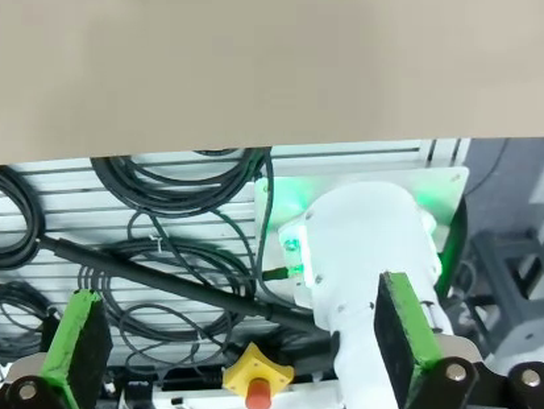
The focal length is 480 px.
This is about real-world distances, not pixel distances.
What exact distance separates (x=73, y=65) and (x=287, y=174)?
28.6 centimetres

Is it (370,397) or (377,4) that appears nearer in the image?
(377,4)

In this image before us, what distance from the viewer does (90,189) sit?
1.631 ft

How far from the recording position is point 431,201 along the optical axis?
53.3 cm

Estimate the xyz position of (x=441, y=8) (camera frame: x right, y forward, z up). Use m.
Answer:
(0.098, 0.244, 0.109)

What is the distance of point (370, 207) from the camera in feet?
1.633

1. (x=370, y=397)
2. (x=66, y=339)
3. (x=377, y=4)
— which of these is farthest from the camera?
(x=370, y=397)

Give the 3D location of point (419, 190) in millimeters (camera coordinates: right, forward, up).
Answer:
(166, 522, 15)

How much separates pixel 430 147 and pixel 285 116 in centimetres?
27.0

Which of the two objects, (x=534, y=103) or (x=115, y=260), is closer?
(x=534, y=103)

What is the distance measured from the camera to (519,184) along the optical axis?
1593mm

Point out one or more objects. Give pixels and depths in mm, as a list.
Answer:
- white slatted panel [78, 202]: 509 mm
- yellow button [257, 377]: 668 mm

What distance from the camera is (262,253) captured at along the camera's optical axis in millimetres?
571

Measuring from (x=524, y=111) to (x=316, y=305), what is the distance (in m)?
0.284

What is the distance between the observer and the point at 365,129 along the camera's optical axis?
297 mm

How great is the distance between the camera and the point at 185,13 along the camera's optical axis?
0.234 meters

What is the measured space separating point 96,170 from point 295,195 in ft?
0.695

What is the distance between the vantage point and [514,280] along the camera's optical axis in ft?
5.553
